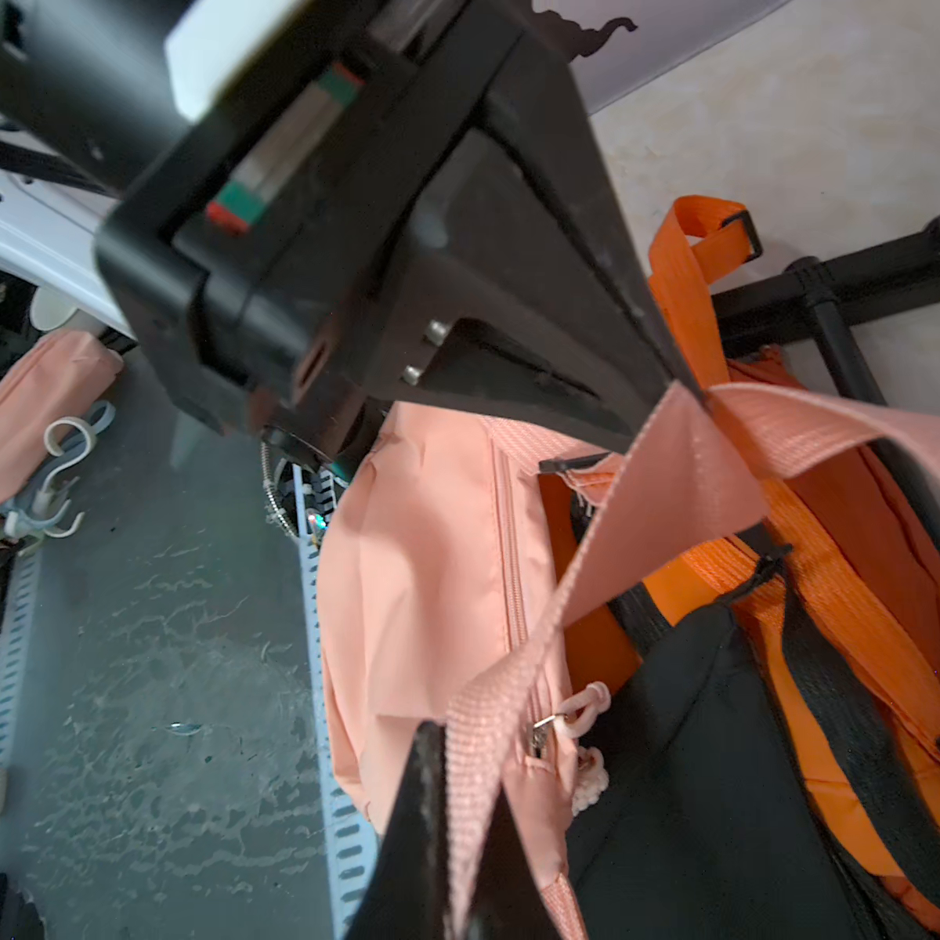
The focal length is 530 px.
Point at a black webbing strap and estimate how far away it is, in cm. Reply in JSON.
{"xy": [838, 699], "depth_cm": 24.5}
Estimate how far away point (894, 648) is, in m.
0.246
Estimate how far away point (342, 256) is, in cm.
7.5
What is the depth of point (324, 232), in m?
0.074
